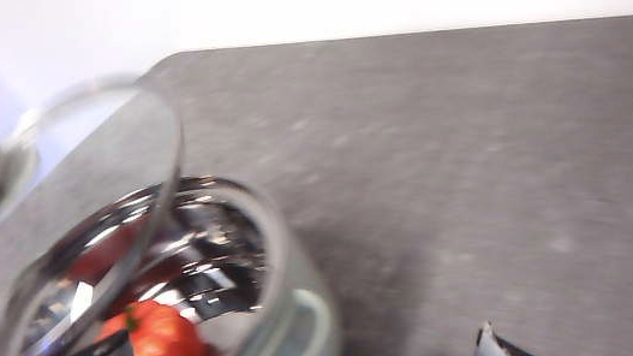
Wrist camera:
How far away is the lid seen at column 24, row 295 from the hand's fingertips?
The gap is 0.391 metres.
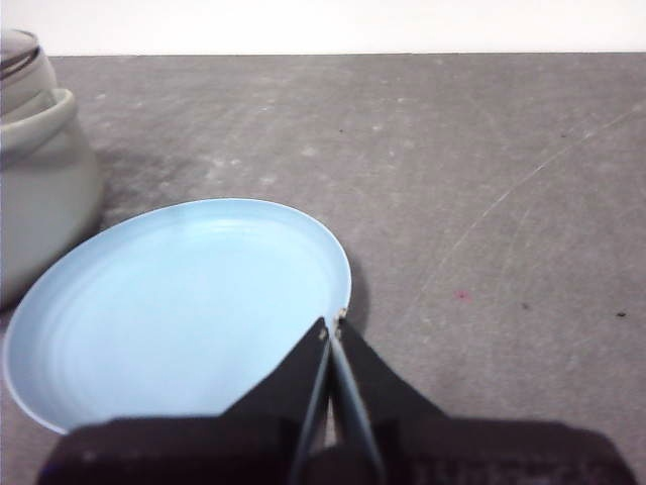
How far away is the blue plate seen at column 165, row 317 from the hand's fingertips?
The gap is 0.193 metres.
